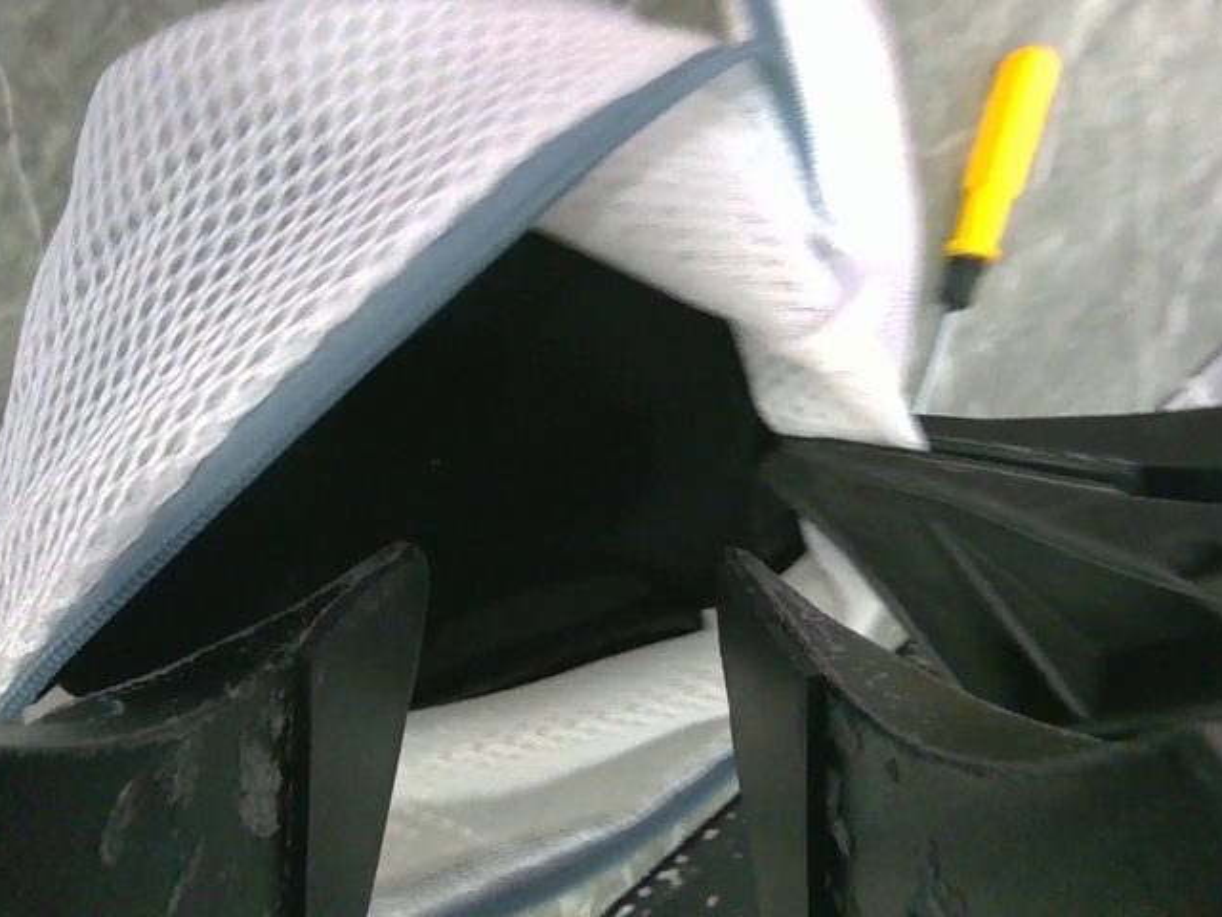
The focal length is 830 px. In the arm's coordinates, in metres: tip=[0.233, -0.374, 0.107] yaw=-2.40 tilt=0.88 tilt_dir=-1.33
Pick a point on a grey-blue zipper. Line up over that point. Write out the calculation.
Grey-blue zipper: at (547, 176)
Spot straight below the gripper: (474, 512)
Gap right in the picture ~ -0.021 m, after correcting for the viewing angle (in raw pixels, the point is right of the landing spot)
Gap up in the picture ~ 0.060 m
Picture right, in the arm's axes = (cos(yaw), sin(yaw)) = (cos(-2.40), sin(-2.40)) = (-0.737, -0.675)
Picture up, in the arm's axes = (-sin(yaw), cos(yaw)) = (0.675, -0.737)
Move = gap right * picture right + gap up * picture up = -0.021 * (-0.737, -0.675) + 0.060 * (0.675, -0.737) = (0.056, -0.030) m
Target = tip + move = (0.233, -0.374) + (0.056, -0.030) = (0.289, -0.404) m
Length of the move = sqrt(0.056**2 + (-0.030)**2) = 0.064 m
Already lined up (within 0.02 m)? 0.064 >= 0.02, so no
